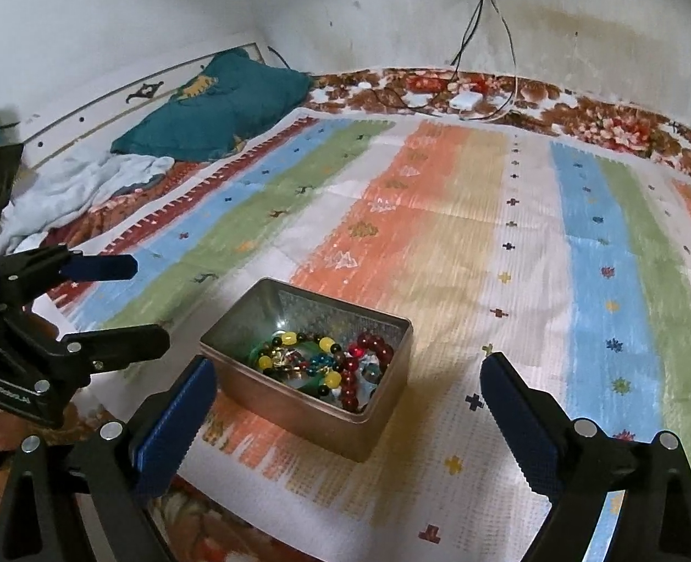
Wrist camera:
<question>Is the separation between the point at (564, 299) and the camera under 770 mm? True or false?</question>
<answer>true</answer>
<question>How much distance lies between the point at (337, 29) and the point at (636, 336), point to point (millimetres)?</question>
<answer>1318</answer>
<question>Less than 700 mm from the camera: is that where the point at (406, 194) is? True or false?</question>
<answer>true</answer>
